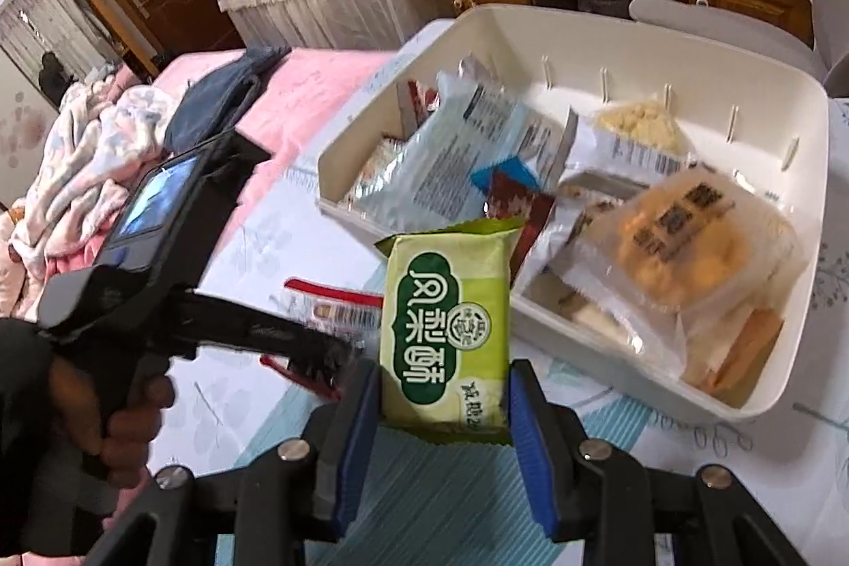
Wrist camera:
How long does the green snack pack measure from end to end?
6.1 centimeters.
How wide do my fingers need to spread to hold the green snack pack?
3.7 centimeters.
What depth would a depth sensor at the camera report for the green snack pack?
11.9 centimeters.
